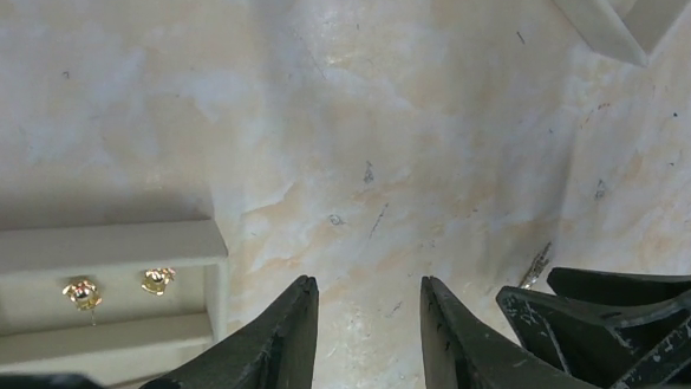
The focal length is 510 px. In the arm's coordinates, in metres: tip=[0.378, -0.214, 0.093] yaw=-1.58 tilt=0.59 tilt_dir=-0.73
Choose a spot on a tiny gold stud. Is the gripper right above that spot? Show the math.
Tiny gold stud: at (82, 291)
Going straight down, the gripper lands at: (293, 194)
Error right in the picture ~ -0.085 m
Error up in the picture ~ -0.023 m
Picture right, in the arm's axes = (cos(yaw), sin(yaw)) = (cos(-1.58), sin(-1.58)) = (-0.009, -1.000)
Picture up, in the arm's axes = (-sin(yaw), cos(yaw)) = (1.000, -0.009)
Move = error right * picture right + error up * picture up = -0.085 * (-0.009, -1.000) + (-0.023) * (1.000, -0.009) = (-0.022, 0.085) m
Target = tip + move = (0.378, -0.214) + (-0.022, 0.085) = (0.356, -0.129) m
Distance to move = sqrt((-0.022)**2 + 0.085**2) = 0.088 m
Lined up (within 0.02 m)? 0.088 >= 0.02, so no
